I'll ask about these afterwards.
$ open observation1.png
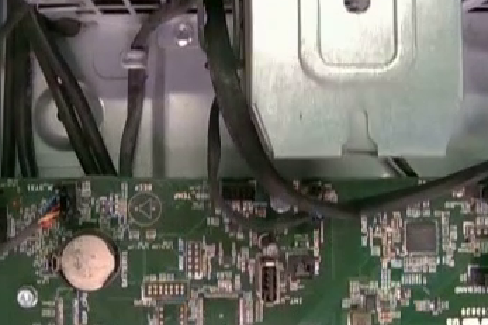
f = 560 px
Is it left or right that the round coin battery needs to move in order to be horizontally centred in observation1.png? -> right
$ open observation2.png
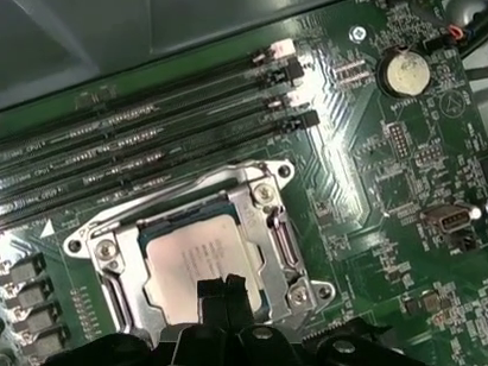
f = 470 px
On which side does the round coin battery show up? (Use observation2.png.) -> right
